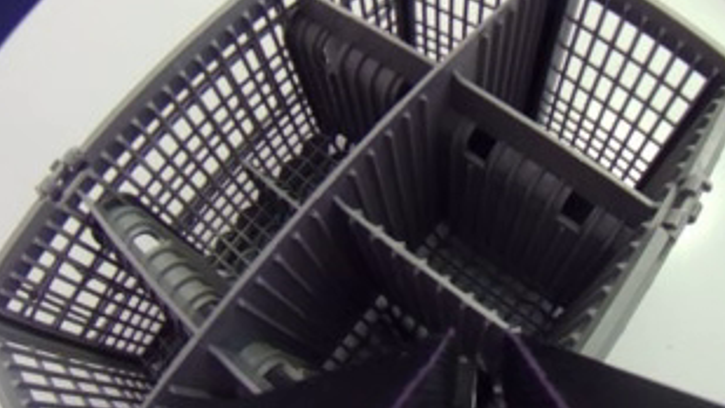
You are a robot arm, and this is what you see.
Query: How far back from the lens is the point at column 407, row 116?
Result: 151 millimeters.
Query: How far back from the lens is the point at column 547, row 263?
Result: 195 millimeters.
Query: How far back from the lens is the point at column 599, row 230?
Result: 159 millimeters.
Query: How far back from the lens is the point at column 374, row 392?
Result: 66 millimeters.
